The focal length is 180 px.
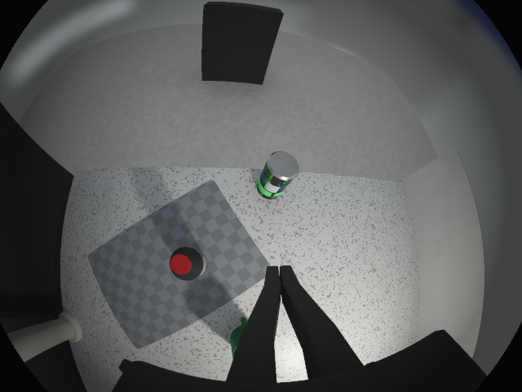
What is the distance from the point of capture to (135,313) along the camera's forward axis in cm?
28.0

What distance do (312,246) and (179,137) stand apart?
1.44 metres

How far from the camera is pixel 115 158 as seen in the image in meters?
1.21

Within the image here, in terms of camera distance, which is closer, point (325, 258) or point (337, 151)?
point (325, 258)

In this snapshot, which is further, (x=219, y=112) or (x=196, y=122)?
(x=219, y=112)

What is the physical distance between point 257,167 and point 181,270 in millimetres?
1279

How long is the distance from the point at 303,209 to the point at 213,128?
134.1cm

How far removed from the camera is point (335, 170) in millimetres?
1628

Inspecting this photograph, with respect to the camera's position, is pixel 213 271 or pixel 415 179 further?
pixel 415 179

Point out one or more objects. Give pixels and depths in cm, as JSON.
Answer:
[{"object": "bottle", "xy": [184, 263], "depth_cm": 23.2}, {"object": "can", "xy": [277, 175], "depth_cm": 33.5}]

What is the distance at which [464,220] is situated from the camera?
314 millimetres

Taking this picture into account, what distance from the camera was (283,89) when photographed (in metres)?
1.92

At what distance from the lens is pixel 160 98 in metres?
1.53

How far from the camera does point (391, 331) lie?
0.37 m

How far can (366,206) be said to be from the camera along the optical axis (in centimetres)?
50.8

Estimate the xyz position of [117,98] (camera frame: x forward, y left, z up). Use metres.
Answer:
(1.430, 1.694, 1.154)

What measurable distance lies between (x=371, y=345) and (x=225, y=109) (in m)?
1.96

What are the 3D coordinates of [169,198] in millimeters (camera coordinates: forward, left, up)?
(394, 220, -7)
